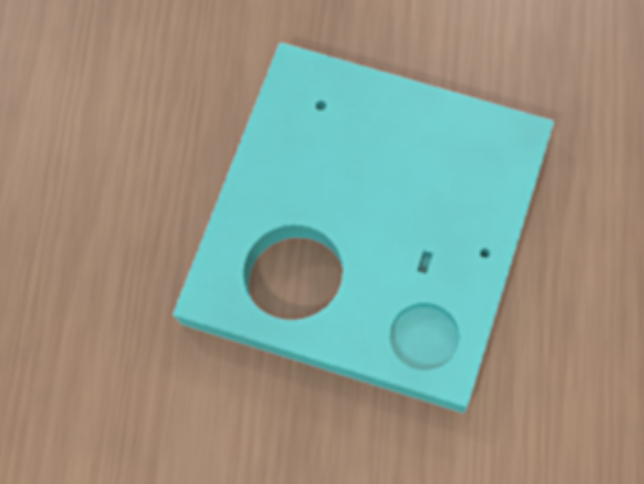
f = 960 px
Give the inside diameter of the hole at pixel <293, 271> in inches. approx. 1.5 inches
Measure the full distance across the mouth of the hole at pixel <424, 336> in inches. approx. 1.0 inches
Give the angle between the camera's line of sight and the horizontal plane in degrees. approx. 70 deg
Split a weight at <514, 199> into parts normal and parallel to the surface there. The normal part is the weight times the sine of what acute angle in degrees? approx. 90 deg
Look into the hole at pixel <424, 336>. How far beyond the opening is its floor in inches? approx. 0.2 inches
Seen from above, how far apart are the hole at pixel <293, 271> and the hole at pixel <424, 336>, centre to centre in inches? approx. 2.2 inches
